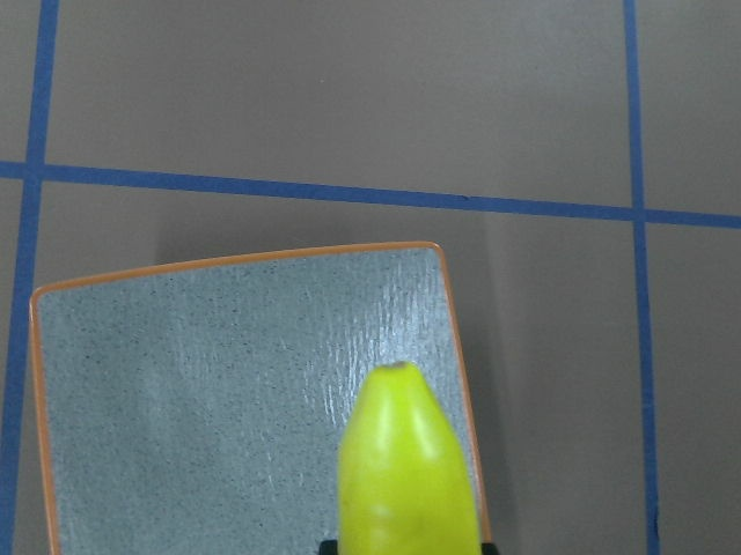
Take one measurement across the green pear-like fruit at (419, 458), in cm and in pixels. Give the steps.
Real size ≈ 3.7 cm
Opposite edges: (338, 458), (464, 458)
Apparent size = 464 - 338 = 126 px
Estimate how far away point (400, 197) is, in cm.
36.3
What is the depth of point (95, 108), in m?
0.330
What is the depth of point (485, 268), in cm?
37.0
